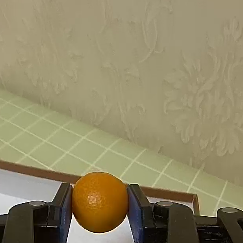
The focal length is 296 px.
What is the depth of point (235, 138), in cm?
33.7
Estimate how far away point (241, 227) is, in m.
0.081
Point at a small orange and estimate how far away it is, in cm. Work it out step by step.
Position in the image: (100, 207)
Edge pixels: (100, 171), (100, 233)
Size in the image = 233 - 171 = 62 px
Real size ≈ 2.9 cm
Depth = focal length × real size / size in the image = 296 × 2.9 / 62 = 13.8 cm
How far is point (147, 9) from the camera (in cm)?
33.6
